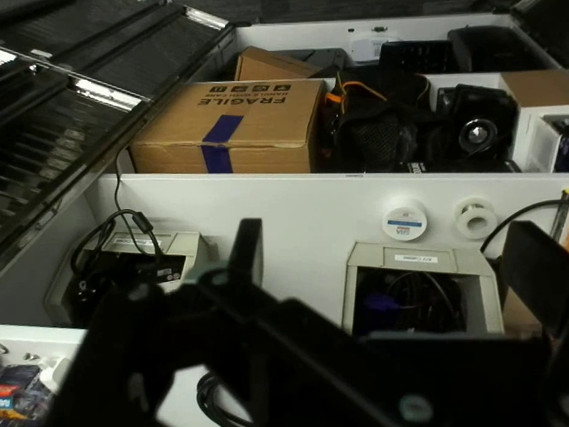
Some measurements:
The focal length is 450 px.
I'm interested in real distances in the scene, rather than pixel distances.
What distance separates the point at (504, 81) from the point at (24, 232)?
0.823 metres
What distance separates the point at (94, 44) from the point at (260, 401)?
1.187 metres
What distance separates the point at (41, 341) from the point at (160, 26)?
1.082 metres
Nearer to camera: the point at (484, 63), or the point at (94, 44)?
the point at (484, 63)
